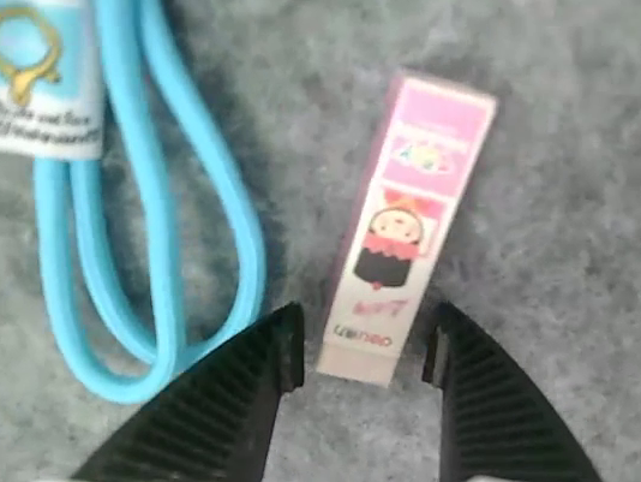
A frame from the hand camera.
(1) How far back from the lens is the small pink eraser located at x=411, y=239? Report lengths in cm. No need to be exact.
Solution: It's roughly 13 cm from the lens.
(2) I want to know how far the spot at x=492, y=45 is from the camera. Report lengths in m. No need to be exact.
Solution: It's 0.12 m away.
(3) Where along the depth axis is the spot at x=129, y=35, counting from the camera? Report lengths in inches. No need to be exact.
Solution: 5 in.
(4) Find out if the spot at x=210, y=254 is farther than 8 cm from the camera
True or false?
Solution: True
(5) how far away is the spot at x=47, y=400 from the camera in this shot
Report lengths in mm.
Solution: Approximately 166 mm.
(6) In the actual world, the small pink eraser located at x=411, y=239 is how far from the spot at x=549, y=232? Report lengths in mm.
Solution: I'd say 38 mm.
